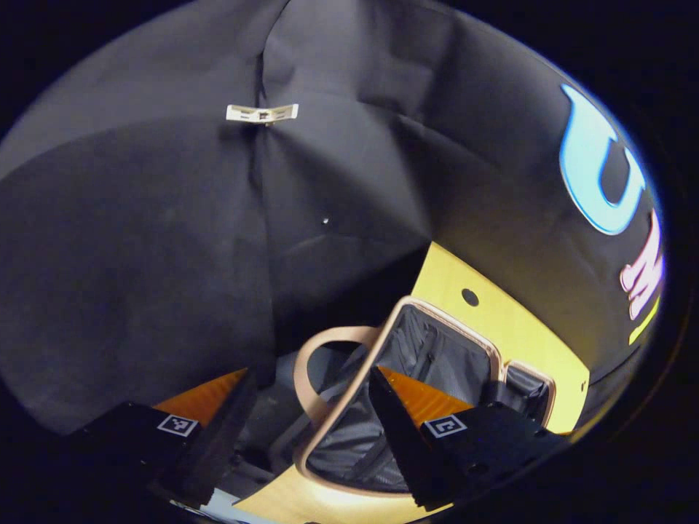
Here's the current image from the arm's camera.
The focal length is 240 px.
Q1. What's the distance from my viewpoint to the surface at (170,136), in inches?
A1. about 6.2 inches

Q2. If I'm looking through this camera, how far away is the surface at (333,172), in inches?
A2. about 16.2 inches

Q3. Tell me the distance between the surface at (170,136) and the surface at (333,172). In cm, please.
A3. about 30.0 centimeters

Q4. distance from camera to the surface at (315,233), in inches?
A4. about 21.0 inches

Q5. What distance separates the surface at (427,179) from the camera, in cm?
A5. about 48.1 centimeters

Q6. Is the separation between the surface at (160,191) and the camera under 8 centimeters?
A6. no

